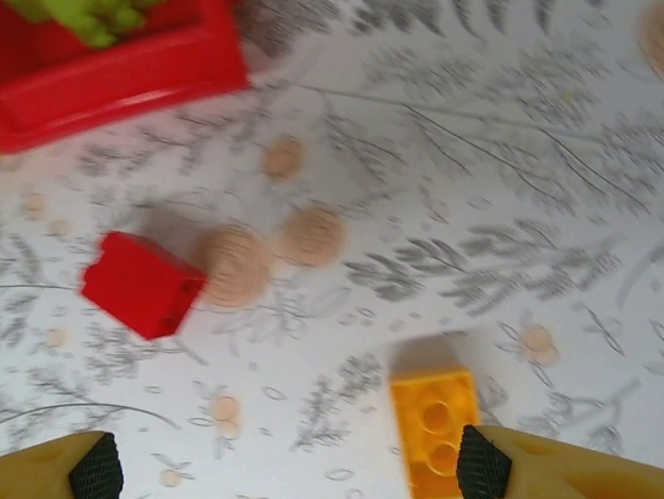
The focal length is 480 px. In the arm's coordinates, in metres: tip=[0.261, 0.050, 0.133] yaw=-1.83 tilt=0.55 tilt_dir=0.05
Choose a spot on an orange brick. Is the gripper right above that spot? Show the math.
Orange brick: at (435, 430)
Spot straight below the gripper: (336, 369)
Error right in the image ≈ 0.040 m
Error up in the image ≈ -0.021 m
Image right, in the arm's axes = (cos(yaw), sin(yaw)) = (cos(-1.83), sin(-1.83)) = (-0.256, -0.967)
Image up, in the arm's axes = (-sin(yaw), cos(yaw)) = (0.967, -0.256)
Move = error right × image right + error up × image up = 0.040 × (-0.256, -0.967) + (-0.021) × (0.967, -0.256) = (-0.031, -0.033) m
Target = tip + move = (0.261, 0.050) + (-0.031, -0.033) = (0.230, 0.017) m
Distance to move = √((-0.031)² + (-0.033)²) = 0.045 m
Lined up (within 0.02 m)? 0.045 ≥ 0.02, so no
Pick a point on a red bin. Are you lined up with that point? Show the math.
Red bin: at (108, 79)
Spot straight below the gripper: (336, 369)
Error right in the image ≈ -0.085 m
Error up in the image ≈ 0.121 m
Image right, in the arm's axes = (cos(yaw), sin(yaw)) = (cos(-1.83), sin(-1.83)) = (-0.256, -0.967)
Image up, in the arm's axes = (-sin(yaw), cos(yaw)) = (0.967, -0.256)
Move = error right × image right + error up × image up = -0.085 × (-0.256, -0.967) + 0.121 × (0.967, -0.256) = (0.139, 0.051) m
Target = tip + move = (0.261, 0.050) + (0.139, 0.051) = (0.400, 0.101) m
Distance to move = √(0.139² + 0.051²) = 0.148 m
Lined up (within 0.02 m)? 0.148 ≥ 0.02, so no
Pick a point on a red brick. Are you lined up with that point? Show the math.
Red brick: at (143, 283)
Spot straight below the gripper: (336, 369)
Error right in the image ≈ -0.075 m
Error up in the image ≈ 0.039 m
Image right, in the arm's axes = (cos(yaw), sin(yaw)) = (cos(-1.83), sin(-1.83)) = (-0.256, -0.967)
Image up, in the arm's axes = (-sin(yaw), cos(yaw)) = (0.967, -0.256)
Move = error right × image right + error up × image up = -0.075 × (-0.256, -0.967) + 0.039 × (0.967, -0.256) = (0.057, 0.063) m
Target = tip + move = (0.261, 0.050) + (0.057, 0.063) = (0.318, 0.113) m
Distance to move = √(0.057² + 0.063²) = 0.085 m
Lined up (within 0.02 m)? 0.085 ≥ 0.02, so no
